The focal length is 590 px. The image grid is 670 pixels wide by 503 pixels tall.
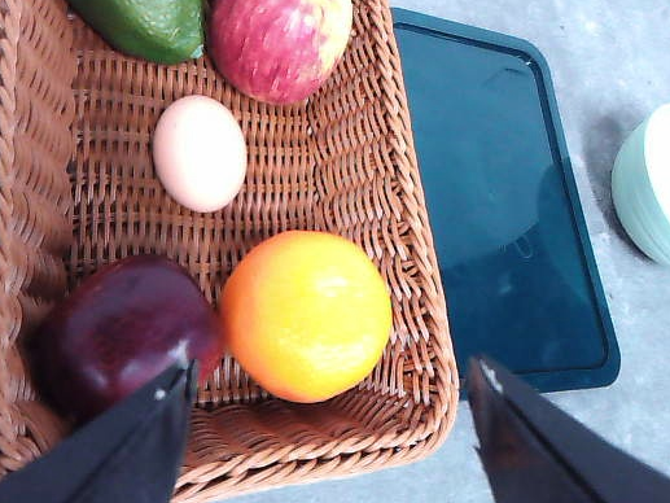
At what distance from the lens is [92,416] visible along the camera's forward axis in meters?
0.219

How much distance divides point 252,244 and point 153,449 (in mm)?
213

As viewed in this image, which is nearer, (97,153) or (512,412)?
(512,412)

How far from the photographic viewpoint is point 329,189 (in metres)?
0.332

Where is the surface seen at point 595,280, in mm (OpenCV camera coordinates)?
(188, 21, 427)

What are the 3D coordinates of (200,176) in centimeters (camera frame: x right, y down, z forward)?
(-6.2, -3.4, 26.9)

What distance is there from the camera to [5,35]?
0.758 feet

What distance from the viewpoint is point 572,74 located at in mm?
501

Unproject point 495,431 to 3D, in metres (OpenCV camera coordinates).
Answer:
(0.029, 0.033, 0.109)

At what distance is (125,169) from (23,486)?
0.231 m

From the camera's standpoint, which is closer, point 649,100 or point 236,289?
point 236,289

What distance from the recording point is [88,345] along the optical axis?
209 mm

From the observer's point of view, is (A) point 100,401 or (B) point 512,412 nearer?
(B) point 512,412

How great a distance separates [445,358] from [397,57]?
16.6cm

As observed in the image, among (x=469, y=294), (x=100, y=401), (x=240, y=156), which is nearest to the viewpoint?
(x=100, y=401)

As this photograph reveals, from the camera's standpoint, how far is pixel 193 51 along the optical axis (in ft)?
0.973

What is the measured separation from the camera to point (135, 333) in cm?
21.2

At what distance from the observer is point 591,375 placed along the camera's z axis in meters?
0.397

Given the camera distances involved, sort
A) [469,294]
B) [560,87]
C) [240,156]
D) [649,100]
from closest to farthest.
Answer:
[240,156]
[469,294]
[560,87]
[649,100]

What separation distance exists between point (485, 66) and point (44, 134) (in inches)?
12.71

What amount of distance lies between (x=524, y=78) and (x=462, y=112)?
8.1 centimetres

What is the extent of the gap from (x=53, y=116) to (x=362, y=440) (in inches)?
7.66

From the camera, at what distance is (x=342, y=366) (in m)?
0.249
